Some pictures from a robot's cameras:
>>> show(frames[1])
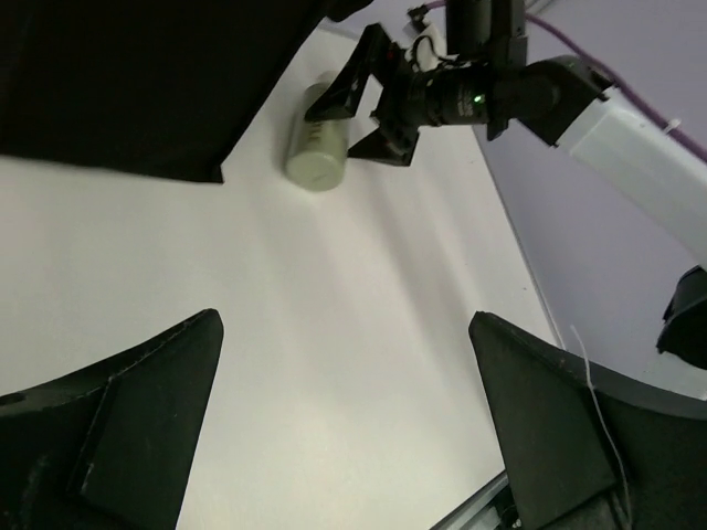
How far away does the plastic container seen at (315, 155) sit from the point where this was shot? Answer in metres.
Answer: I'd estimate 0.481 m.
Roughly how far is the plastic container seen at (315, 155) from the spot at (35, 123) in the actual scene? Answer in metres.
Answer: Roughly 0.254 m in a straight line.
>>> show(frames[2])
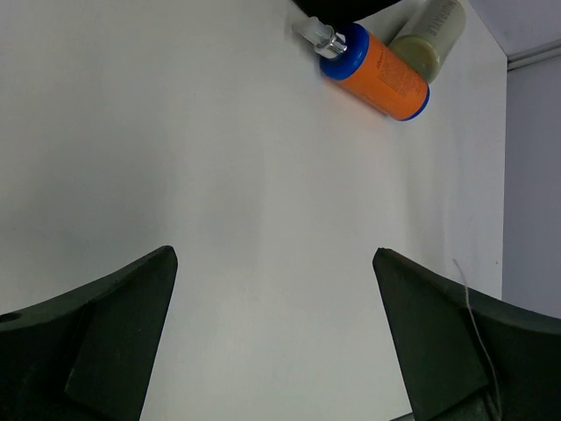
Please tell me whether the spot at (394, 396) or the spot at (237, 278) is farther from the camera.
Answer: The more distant is the spot at (394, 396).
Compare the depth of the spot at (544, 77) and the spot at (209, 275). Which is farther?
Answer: Looks like the spot at (544, 77).
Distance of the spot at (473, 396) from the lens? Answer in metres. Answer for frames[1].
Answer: I'd say 0.589 m.
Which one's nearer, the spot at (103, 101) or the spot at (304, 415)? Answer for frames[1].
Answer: the spot at (103, 101)
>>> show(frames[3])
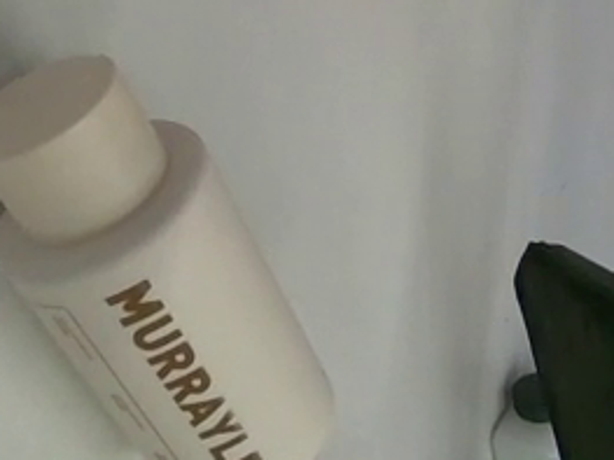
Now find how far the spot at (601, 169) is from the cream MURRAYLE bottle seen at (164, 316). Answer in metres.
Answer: roughly 0.560 m
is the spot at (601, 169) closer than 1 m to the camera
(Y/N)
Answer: Y.
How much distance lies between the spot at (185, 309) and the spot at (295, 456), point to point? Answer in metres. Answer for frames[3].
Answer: Straight line: 0.080 m.
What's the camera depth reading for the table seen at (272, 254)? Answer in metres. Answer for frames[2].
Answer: The camera is 0.305 m from the table seen at (272, 254).
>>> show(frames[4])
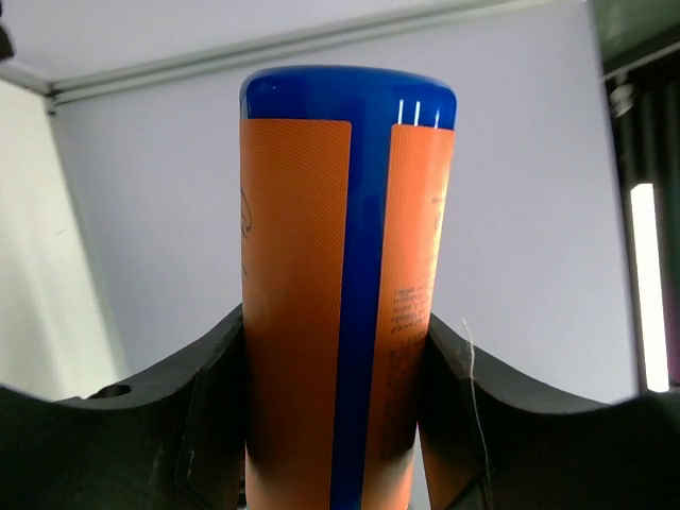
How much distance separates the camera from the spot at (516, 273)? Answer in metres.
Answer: Estimated at 0.784 m.
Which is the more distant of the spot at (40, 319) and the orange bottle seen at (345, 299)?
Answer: Looks like the spot at (40, 319).
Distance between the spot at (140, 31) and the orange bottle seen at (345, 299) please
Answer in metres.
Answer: Looks like 0.668 m.
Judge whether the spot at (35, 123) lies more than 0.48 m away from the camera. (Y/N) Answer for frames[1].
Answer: N.
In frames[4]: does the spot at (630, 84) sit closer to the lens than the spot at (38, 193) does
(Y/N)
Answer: N.
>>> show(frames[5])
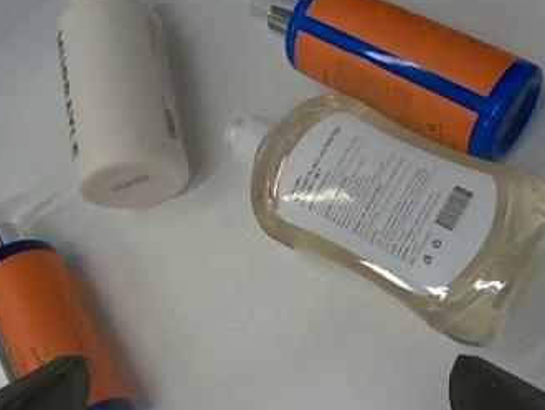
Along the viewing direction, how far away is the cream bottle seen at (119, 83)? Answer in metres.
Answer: Depth: 0.404 m.
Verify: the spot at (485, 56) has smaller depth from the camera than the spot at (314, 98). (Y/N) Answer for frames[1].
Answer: Y.
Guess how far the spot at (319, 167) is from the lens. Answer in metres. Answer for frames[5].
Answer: I'd estimate 0.351 m.
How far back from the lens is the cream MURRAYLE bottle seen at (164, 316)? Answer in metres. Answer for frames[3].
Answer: Estimated at 0.256 m.
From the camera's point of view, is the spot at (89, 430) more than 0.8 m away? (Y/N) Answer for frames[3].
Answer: N.
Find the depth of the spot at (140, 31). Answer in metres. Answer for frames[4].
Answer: It's roughly 0.592 m from the lens.
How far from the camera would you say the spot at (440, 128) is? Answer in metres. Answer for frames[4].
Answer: Looks like 0.094 m.
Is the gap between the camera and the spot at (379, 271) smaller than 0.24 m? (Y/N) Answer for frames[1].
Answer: N.
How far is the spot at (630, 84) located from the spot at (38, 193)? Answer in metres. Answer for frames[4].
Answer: Roughly 2.664 m in a straight line.
